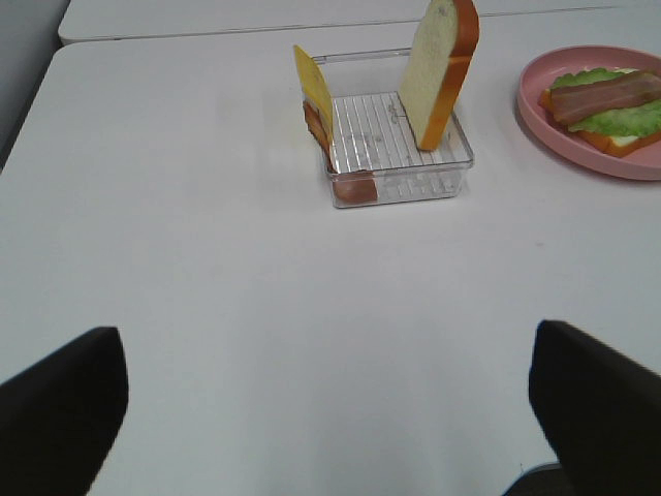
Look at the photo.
[request] In this image, is pixel (611, 408) over 200 mm away from the camera?
1: No
2: Yes
[reply] 1
[request] Can you tell how far pixel (362, 363) is from the camera?
1: 1787 mm
2: 380 mm
3: 175 mm
4: 824 mm
[reply] 2
[request] dist pixel (471, 219) to pixel (497, 251)?
1: 20 mm
2: 41 mm
3: 82 mm
[reply] 2
[request] What's the camera depth reading for pixel (598, 197)?
1: 3388 mm
2: 488 mm
3: 931 mm
4: 1776 mm
[reply] 2
[request] How far from the camera would you say pixel (497, 251) is?
1: 867 mm
2: 448 mm
[reply] 2
[request] Distance of pixel (598, 197) relative to pixel (362, 363)?
1: 523 mm
2: 85 mm
3: 286 mm
4: 156 mm
[reply] 3
